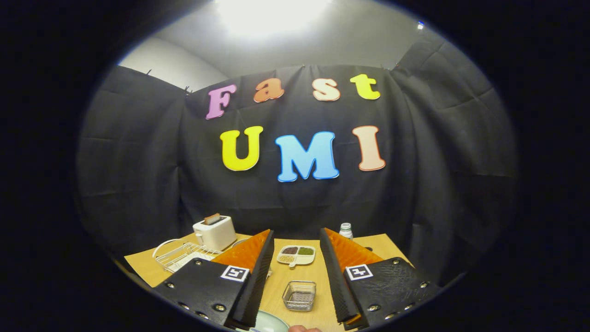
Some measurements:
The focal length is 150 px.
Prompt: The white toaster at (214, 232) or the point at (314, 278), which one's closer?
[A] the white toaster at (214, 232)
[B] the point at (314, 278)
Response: B

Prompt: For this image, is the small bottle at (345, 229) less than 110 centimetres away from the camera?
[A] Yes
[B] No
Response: A

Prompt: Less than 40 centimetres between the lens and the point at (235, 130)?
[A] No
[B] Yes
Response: A

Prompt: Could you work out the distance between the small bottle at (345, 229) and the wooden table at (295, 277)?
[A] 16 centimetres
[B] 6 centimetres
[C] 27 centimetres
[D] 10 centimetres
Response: C

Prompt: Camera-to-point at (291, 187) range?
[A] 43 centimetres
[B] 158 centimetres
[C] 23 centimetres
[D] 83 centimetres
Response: D

